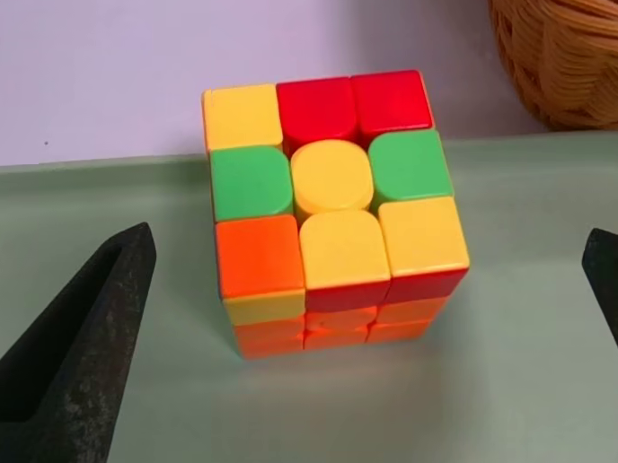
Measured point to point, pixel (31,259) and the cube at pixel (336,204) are 0.111 m apart.
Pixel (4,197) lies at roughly 0.196 m from the camera.
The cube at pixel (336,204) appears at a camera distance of 0.134 m.
